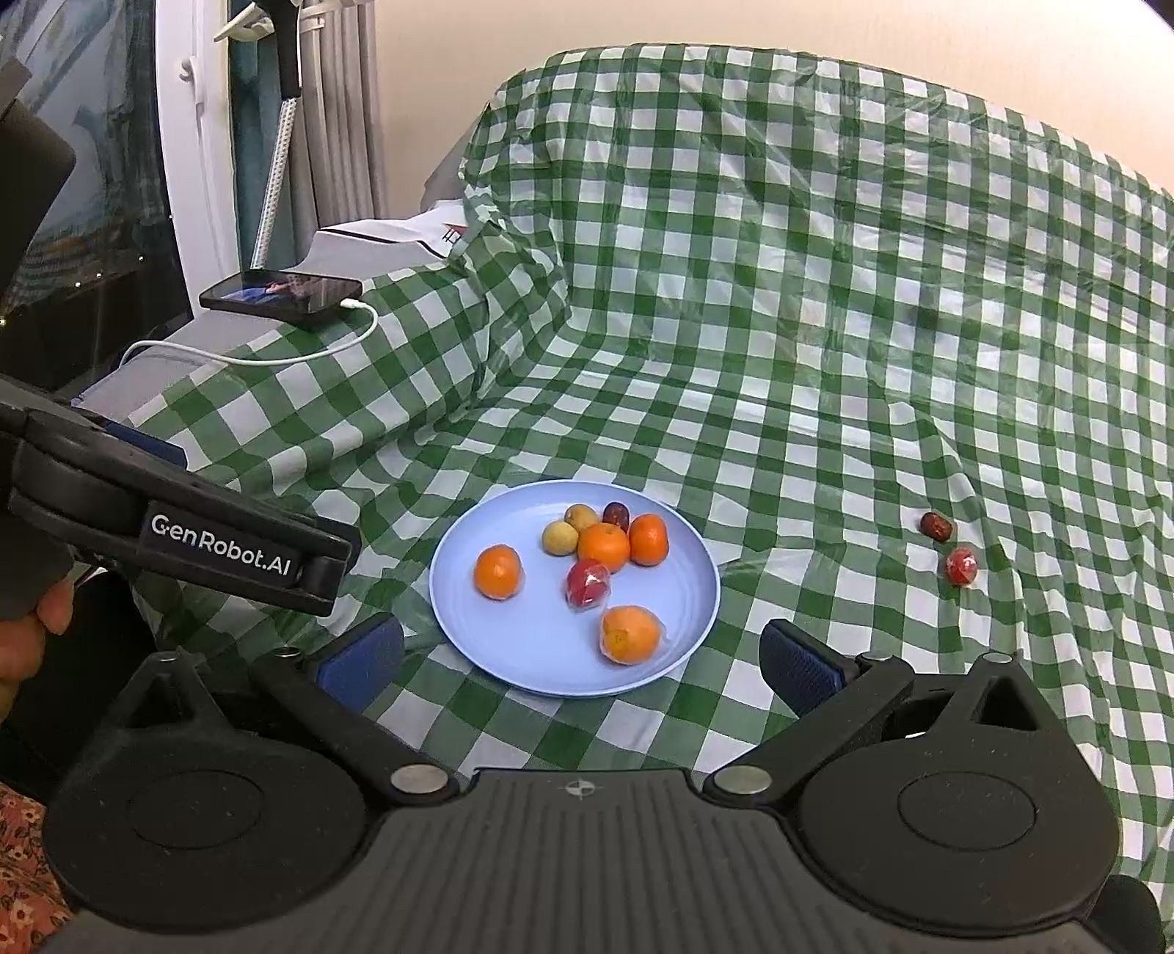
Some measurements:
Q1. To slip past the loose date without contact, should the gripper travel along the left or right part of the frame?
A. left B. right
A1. A

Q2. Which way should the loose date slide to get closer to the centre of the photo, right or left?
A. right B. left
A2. B

